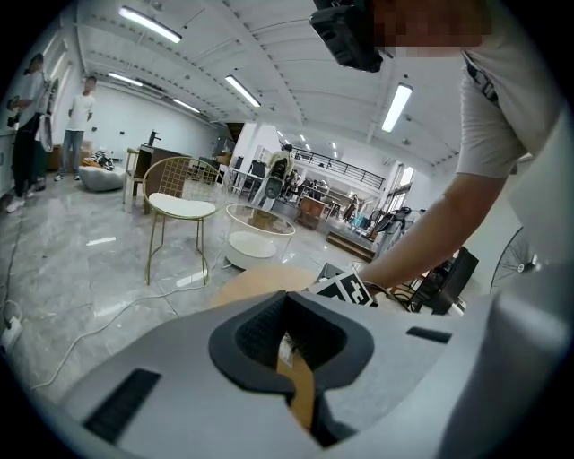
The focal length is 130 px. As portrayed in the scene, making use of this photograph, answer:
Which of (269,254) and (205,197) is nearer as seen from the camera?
(269,254)

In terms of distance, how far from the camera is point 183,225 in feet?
4.472

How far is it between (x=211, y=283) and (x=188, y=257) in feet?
1.102

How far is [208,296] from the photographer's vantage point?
73.9cm

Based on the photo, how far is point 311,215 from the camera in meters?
3.708

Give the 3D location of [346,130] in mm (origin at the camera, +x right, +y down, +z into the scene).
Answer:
(1664, -2664, 3147)

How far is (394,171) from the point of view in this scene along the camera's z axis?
559.6 centimetres

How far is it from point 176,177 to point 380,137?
4391mm

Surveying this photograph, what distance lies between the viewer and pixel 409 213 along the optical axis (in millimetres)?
2006

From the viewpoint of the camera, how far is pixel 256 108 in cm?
361.8

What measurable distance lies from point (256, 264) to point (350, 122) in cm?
390.8

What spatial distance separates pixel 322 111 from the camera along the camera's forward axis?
9.298ft

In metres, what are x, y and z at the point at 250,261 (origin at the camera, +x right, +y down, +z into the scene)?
(-0.286, 0.281, 1.041)

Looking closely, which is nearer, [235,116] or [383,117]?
[383,117]

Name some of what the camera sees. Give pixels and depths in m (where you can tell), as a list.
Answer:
- gold chair [179, 210]: 0.660 m
- round glass table [260, 234]

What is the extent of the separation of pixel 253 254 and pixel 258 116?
521.4 cm

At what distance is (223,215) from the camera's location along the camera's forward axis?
2.196 meters

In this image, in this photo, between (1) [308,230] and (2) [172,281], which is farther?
(1) [308,230]
